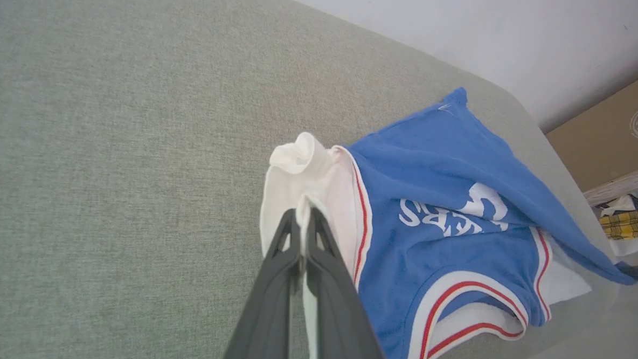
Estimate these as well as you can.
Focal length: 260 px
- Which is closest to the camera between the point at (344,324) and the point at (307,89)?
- The point at (344,324).
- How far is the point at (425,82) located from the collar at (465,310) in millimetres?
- ~312 mm
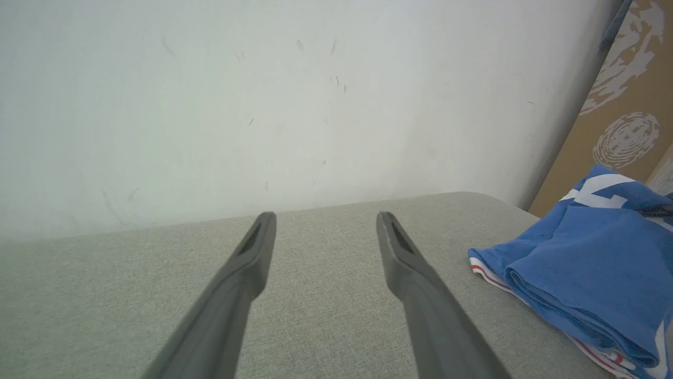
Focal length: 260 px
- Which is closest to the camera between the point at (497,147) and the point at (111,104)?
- The point at (111,104).
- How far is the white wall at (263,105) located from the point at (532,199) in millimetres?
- ~1121 mm
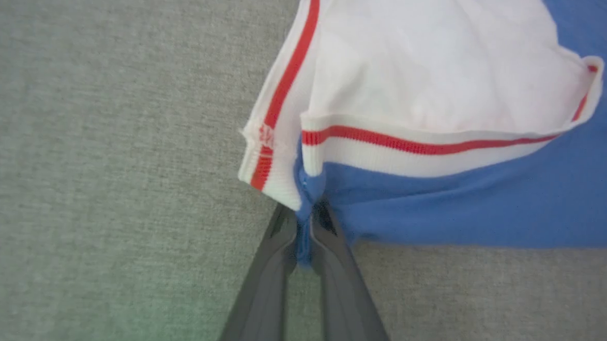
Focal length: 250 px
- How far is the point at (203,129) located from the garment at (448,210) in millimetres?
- ~103 mm
